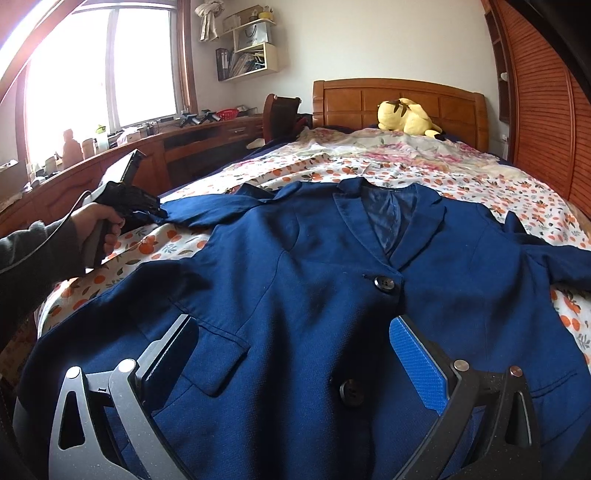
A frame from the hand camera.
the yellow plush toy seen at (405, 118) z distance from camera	121.7 cm
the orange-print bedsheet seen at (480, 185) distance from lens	52.6 cm
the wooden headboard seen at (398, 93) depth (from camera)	130.0 cm
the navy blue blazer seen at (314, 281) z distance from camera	21.6 cm
